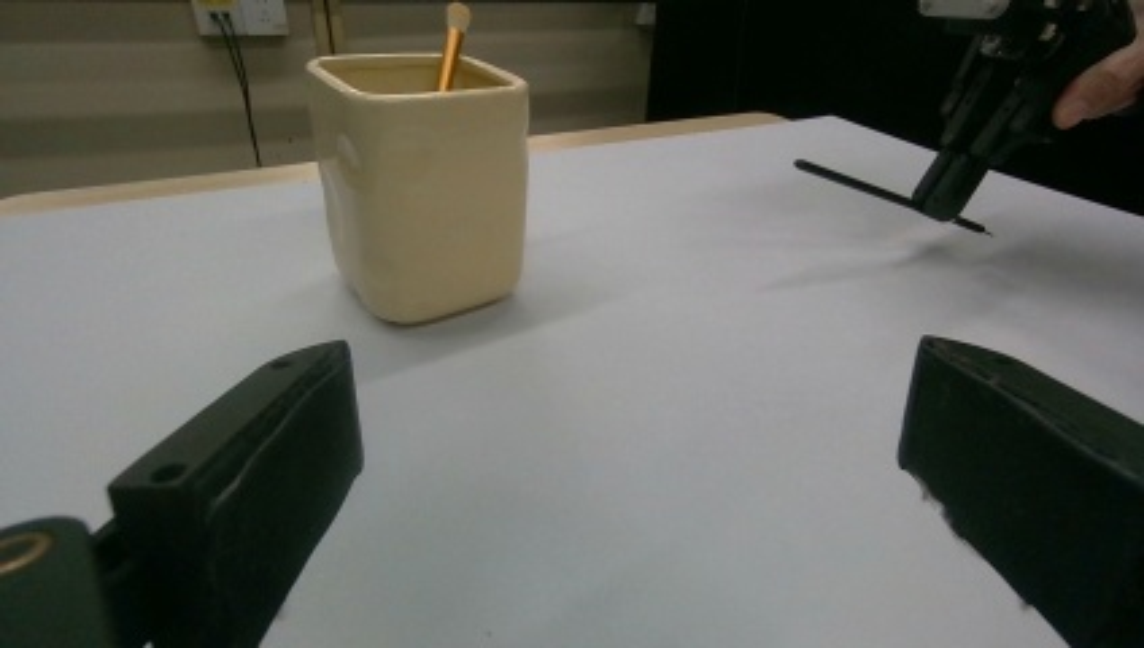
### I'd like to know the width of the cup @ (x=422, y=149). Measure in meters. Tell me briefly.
The cup @ (x=422, y=149) is roughly 0.09 m across.

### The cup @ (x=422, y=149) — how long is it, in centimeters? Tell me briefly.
The true length of the cup @ (x=422, y=149), not its pixel size, is 14 cm.

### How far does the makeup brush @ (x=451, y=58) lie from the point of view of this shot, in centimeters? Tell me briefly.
Seen from the camera, the makeup brush @ (x=451, y=58) lies at a depth of 29 cm.

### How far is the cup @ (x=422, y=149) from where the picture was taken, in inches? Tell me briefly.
The estimated depth of the cup @ (x=422, y=149) from the camera is 9 in.

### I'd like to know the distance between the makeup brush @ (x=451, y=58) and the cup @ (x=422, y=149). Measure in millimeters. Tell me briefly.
A straight line from the makeup brush @ (x=451, y=58) to the cup @ (x=422, y=149) would be 85 mm long.

